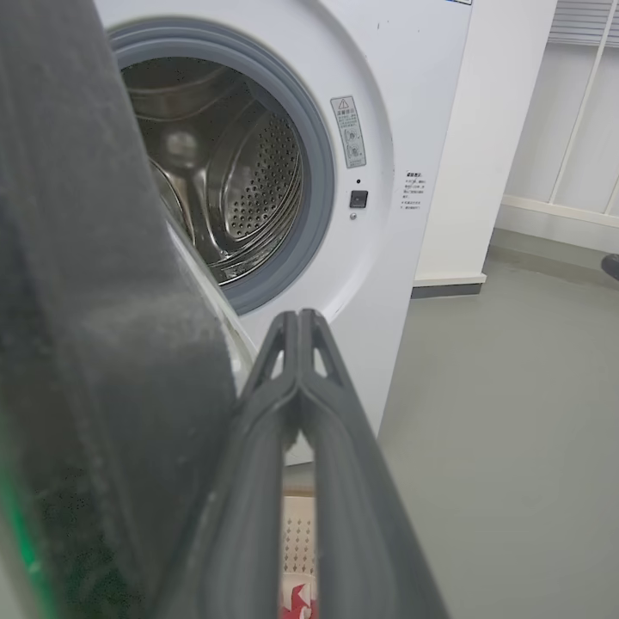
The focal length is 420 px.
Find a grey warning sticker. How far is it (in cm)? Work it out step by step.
Location: (346, 114)
Edges: (341, 97), (358, 166)
Size in the image = sqrt((358 - 341)^2 + (166 - 97)^2) = 71 px
True size: about 7.9 cm
Distance = focal length * true size / size in the image = 420 * 7.9 / 71 = 46.7 cm
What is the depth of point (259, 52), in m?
0.425
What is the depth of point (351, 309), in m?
0.588
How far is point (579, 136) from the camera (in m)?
1.677
